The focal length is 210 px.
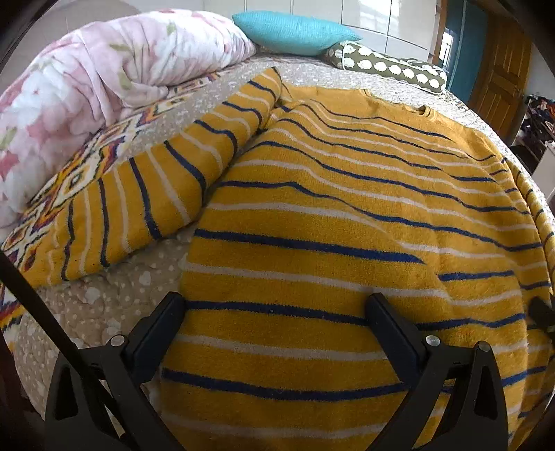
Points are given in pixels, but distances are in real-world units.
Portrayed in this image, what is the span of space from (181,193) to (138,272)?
59 mm

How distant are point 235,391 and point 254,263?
2.54 inches

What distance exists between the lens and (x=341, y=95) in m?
0.28

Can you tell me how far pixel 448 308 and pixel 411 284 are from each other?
2.6 centimetres

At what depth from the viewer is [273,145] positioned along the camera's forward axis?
0.16 m

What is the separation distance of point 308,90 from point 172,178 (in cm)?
27.0

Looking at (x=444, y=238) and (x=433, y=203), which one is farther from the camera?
(x=433, y=203)

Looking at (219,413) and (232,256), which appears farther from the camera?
(232,256)

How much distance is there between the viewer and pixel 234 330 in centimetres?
9.1

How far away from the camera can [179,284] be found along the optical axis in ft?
0.36

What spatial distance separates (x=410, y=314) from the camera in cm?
8.6

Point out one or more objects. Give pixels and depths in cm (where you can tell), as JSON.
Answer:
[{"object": "pink floral duvet", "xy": [104, 76]}, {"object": "beige dotted quilted bed cover", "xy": [104, 298], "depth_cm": 10.0}]

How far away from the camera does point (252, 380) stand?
77 millimetres

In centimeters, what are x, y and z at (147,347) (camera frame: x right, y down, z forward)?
(-5.0, 4.5, 6.4)

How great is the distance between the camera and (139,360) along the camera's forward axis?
0.186 feet

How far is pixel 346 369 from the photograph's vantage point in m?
0.08

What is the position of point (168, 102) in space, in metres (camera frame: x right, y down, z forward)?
(-0.210, -0.255, 0.322)

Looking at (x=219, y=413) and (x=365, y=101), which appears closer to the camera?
(x=219, y=413)
